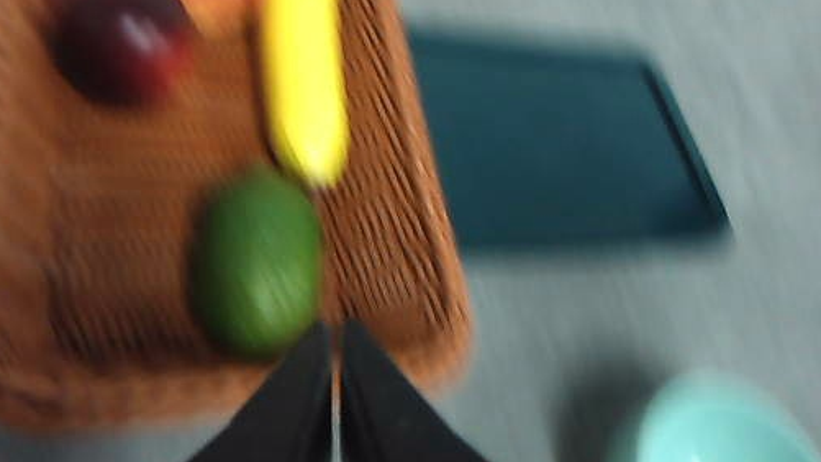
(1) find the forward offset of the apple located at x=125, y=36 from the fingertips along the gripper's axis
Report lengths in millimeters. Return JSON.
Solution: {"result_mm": 210}
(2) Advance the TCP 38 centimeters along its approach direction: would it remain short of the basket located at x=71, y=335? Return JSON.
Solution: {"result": false}
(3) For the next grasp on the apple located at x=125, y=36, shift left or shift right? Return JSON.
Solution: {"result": "left"}
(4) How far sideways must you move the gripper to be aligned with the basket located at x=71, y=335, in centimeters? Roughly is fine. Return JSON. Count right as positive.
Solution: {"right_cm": -11}
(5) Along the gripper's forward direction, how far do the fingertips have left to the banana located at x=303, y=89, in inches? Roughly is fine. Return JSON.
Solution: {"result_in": 10}
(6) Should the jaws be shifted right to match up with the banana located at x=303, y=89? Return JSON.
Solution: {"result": false}
